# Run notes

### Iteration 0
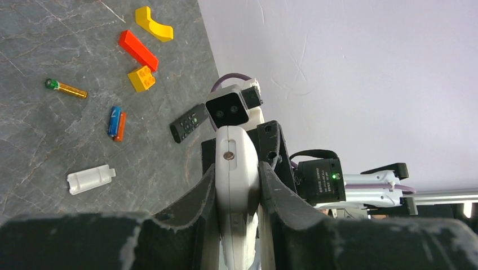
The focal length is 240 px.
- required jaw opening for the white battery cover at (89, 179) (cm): 2.5

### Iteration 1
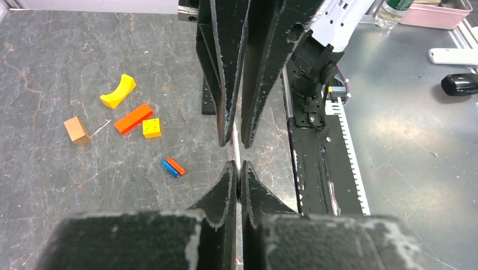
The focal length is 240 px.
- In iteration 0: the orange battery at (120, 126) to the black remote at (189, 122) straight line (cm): 18.3
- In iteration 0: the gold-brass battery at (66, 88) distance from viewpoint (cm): 27.5
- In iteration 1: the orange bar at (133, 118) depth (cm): 48.9
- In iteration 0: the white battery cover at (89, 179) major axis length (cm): 5.6
